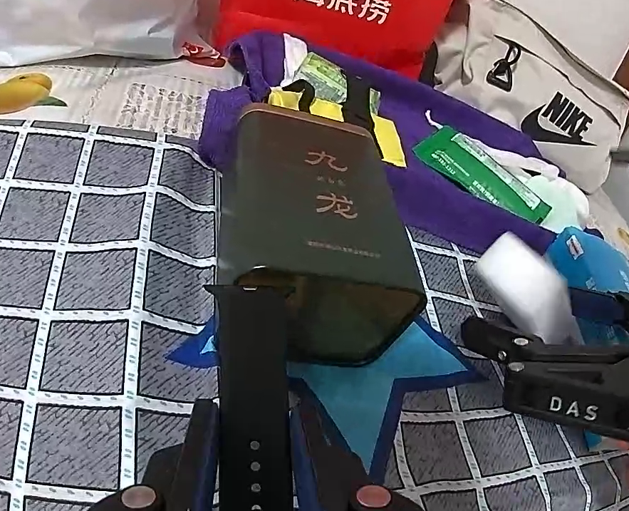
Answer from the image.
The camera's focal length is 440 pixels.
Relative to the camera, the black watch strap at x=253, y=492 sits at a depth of 10.6 cm.
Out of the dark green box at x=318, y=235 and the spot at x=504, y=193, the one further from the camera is the spot at x=504, y=193.
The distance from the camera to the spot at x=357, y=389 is 20.2 cm.
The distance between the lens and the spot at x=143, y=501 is 6.8 cm.
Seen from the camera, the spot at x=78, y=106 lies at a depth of 27.8 cm.
